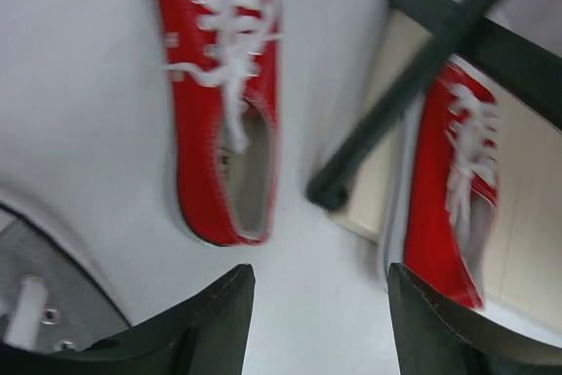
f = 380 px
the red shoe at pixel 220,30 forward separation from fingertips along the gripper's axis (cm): 14.3
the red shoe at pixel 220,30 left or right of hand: left
